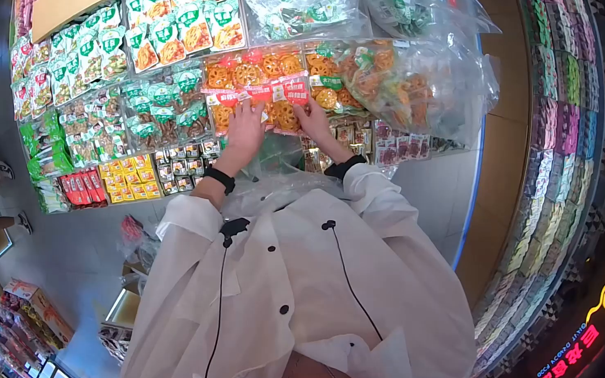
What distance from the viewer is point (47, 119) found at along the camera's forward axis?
1.672ft

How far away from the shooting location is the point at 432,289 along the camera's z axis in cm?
27.1

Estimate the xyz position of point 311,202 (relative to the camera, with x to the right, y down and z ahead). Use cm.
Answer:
(1.7, 2.5, 47.1)

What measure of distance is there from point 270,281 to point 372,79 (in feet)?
1.644

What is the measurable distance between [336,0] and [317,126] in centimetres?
28.6

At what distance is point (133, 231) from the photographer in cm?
154.5

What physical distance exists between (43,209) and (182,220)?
122.4 centimetres

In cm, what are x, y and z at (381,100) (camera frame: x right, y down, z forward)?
(19.7, -20.9, 55.8)

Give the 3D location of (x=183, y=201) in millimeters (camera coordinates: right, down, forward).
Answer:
(-191, 22, 373)

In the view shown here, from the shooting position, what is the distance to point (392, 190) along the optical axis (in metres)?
0.468

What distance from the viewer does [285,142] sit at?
32.70 inches

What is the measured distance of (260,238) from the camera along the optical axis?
384 millimetres

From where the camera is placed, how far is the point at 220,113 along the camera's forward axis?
60.0cm

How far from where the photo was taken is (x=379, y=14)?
0.410 m

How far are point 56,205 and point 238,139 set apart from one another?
1055 millimetres

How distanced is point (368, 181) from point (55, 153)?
1025mm

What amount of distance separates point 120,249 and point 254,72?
68.29 inches

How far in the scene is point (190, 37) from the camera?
0.389 m
